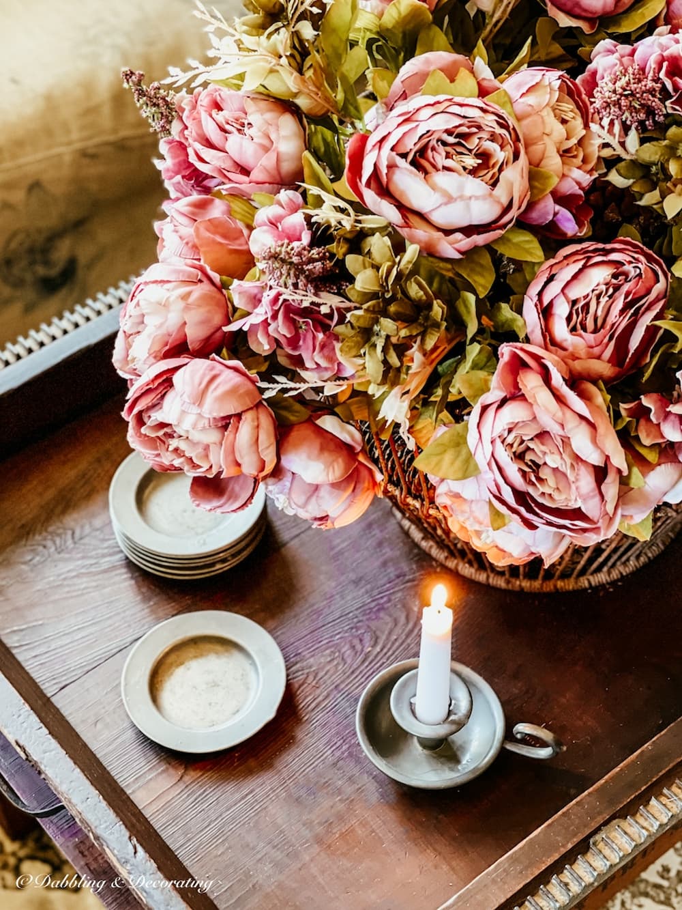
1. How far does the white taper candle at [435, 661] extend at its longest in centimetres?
8.7 cm
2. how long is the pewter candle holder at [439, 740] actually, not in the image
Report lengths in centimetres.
13.9 cm
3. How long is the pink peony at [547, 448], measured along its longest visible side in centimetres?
11.6 cm
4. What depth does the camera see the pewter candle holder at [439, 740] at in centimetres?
95.6 cm
